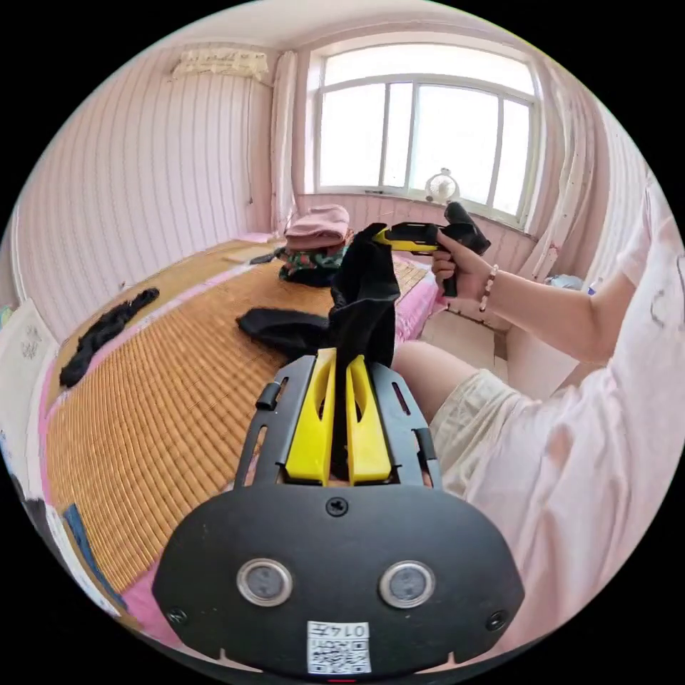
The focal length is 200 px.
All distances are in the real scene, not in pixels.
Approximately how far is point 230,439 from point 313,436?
464mm

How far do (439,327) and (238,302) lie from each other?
166.0cm

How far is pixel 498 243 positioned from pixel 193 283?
240.4 cm

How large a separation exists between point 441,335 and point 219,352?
1690 millimetres

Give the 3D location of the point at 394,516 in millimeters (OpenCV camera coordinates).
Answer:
(14, 45, 43)

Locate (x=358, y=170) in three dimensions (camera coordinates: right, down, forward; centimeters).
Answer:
(15.3, -192.2, 165.3)

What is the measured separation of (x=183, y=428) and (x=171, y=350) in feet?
1.250

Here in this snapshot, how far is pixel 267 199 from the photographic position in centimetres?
196.4

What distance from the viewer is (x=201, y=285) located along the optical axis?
1025 mm

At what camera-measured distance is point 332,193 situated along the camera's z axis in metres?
1.795

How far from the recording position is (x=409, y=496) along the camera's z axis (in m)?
0.048

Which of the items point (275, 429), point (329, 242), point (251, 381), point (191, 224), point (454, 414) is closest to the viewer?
point (275, 429)

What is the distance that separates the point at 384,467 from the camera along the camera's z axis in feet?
0.205

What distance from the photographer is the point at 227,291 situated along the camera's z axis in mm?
946

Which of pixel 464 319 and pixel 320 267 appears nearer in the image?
pixel 320 267

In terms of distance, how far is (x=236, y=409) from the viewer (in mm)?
471

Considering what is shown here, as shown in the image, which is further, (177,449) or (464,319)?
(464,319)

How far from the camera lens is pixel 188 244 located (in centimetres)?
152.0

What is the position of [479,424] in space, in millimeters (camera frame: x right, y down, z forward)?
(233, 130, 287)

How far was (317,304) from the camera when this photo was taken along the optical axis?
0.847m

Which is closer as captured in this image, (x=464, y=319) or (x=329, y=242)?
(x=329, y=242)

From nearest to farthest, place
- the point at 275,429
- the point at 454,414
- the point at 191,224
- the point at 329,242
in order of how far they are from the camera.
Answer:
1. the point at 275,429
2. the point at 454,414
3. the point at 329,242
4. the point at 191,224

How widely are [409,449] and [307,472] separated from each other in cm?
3.8
